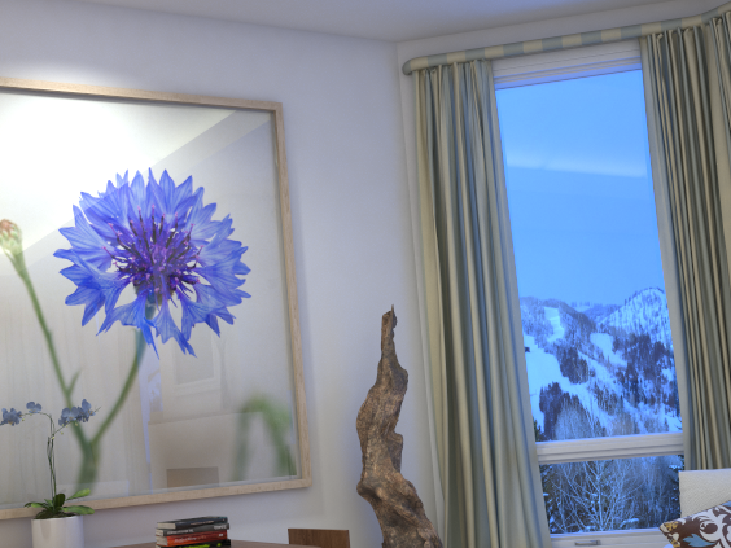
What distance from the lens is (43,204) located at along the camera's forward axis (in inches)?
154

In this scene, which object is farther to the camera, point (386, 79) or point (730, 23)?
point (386, 79)

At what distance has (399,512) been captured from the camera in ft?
13.6

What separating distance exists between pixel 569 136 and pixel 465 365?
40.3 inches

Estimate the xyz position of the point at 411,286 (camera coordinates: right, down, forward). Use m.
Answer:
(0.19, 0.05, 4.66)

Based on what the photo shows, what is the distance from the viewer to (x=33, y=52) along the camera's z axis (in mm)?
3981

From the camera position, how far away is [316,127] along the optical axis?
454cm

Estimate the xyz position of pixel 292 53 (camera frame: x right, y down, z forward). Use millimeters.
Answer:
(-284, -849, 4534)

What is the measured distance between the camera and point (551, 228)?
467cm

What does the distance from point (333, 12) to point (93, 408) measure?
1734mm

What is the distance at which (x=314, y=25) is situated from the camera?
4.53m

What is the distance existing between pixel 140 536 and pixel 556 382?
5.77 feet

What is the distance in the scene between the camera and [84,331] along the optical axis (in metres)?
3.90

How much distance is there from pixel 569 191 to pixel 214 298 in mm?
1518

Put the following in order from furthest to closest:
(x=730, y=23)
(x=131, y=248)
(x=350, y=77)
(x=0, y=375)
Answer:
(x=350, y=77) > (x=730, y=23) > (x=131, y=248) > (x=0, y=375)

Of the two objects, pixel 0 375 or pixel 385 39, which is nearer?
pixel 0 375

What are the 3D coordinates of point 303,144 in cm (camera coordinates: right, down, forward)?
(-24, -50, 450)

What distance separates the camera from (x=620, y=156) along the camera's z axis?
15.3 ft

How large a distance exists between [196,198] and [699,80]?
1980 mm

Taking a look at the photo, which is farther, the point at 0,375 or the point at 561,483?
the point at 561,483

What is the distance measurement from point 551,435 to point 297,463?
1.05 m

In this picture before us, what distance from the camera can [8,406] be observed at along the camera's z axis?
12.2 feet

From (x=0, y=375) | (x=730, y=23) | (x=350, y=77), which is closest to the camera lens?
(x=0, y=375)
